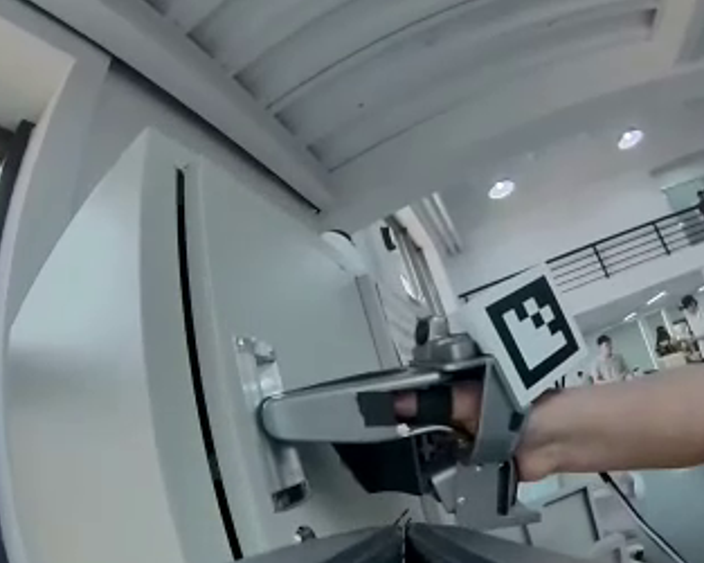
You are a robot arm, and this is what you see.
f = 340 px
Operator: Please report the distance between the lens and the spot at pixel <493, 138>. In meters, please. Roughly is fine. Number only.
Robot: 1.46
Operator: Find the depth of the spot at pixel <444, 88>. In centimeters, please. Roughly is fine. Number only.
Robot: 150
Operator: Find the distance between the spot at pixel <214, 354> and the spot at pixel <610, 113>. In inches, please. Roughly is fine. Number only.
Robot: 77
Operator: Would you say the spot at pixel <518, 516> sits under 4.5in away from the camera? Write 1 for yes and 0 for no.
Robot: 0
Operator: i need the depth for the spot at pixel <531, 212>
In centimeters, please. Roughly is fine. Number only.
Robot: 620
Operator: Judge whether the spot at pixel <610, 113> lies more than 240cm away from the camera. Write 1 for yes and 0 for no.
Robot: 0
